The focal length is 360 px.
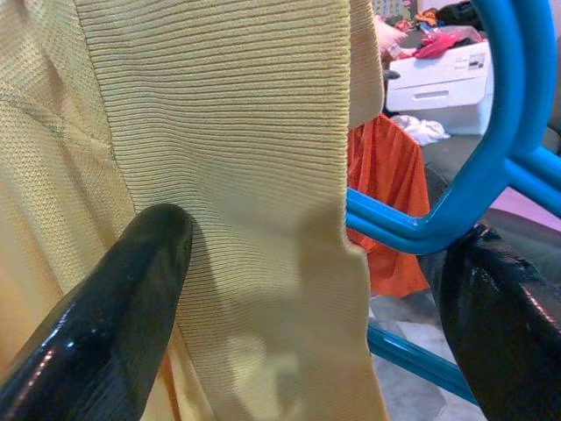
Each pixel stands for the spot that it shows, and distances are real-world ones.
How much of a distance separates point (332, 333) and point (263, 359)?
2.8 centimetres

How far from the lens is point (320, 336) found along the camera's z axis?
11.4cm

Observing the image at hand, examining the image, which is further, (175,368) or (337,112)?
(175,368)

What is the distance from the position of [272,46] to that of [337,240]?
4.7 cm

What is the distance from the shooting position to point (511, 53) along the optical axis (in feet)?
0.207

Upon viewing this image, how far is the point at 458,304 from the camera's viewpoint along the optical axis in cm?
8.0

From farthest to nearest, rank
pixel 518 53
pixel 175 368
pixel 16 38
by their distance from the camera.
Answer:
pixel 175 368
pixel 16 38
pixel 518 53

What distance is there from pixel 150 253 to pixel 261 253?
0.035 metres

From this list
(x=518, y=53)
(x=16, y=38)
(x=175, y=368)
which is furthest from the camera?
(x=175, y=368)

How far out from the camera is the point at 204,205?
0.100m

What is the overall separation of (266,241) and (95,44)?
0.214 feet

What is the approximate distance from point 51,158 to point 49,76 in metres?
0.021

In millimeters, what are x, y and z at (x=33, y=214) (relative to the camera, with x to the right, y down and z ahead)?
(-65, 1, 92)

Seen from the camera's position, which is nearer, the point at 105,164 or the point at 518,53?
the point at 518,53

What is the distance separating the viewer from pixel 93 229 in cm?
10.1

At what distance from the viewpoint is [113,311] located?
0.060 metres

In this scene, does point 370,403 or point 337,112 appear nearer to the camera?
point 337,112

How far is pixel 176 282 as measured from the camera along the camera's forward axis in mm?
83

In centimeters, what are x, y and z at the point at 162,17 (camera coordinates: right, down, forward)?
(-2.6, -4.2, 7.5)

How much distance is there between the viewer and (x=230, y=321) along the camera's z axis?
115mm

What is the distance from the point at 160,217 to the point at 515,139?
80 mm

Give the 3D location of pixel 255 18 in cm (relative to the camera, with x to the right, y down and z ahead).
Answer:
(-0.5, -3.8, 6.9)

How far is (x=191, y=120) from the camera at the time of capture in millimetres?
85
